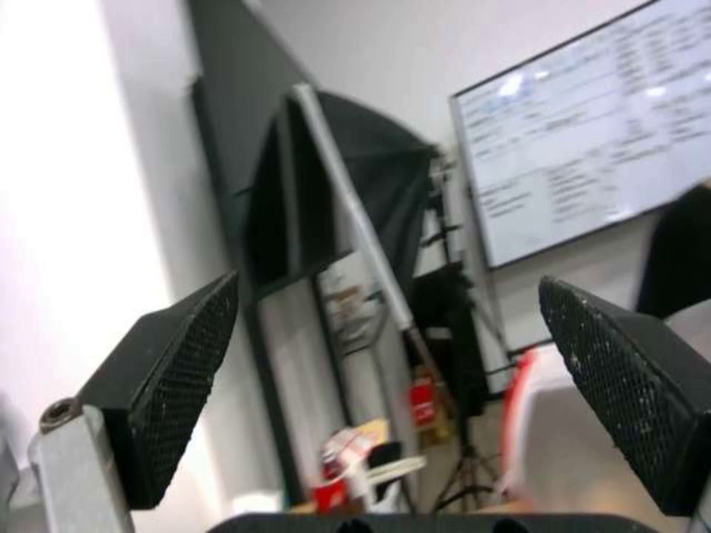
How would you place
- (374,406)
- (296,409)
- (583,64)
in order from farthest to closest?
(583,64) → (374,406) → (296,409)

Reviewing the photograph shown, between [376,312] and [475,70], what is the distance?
4.311 ft

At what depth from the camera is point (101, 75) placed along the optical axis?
74.3 cm

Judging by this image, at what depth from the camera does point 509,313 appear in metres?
2.455

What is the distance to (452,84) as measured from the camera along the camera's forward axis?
231.5 cm

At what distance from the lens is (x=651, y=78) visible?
6.487 ft

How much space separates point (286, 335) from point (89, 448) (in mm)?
1093

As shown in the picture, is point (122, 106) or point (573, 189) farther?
point (573, 189)

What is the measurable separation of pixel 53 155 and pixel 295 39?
2070 mm

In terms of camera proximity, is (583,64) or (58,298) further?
(583,64)

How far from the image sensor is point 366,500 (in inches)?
42.19

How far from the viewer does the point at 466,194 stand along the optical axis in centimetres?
233.6

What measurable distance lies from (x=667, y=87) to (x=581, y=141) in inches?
18.23

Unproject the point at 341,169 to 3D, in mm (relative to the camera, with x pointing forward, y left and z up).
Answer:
(1117, 48, 222)

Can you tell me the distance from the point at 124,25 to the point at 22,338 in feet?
1.913

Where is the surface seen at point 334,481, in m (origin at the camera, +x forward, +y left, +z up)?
(1.092, 0.068, -0.497)

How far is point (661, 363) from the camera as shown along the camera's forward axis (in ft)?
0.247

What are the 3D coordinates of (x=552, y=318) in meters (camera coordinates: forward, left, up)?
(0.115, -0.063, -0.013)

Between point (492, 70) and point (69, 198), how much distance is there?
224.5cm

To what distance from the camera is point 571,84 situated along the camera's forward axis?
6.776 ft

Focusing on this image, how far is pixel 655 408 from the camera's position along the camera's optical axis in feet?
0.244

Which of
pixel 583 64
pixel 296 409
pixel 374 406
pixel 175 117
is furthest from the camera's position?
pixel 583 64

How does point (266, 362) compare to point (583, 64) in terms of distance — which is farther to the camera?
point (583, 64)
